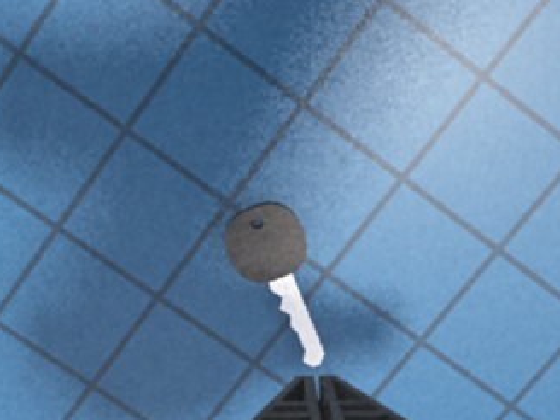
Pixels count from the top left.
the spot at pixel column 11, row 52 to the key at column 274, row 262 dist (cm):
10
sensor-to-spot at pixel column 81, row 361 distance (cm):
22
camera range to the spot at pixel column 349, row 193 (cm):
21
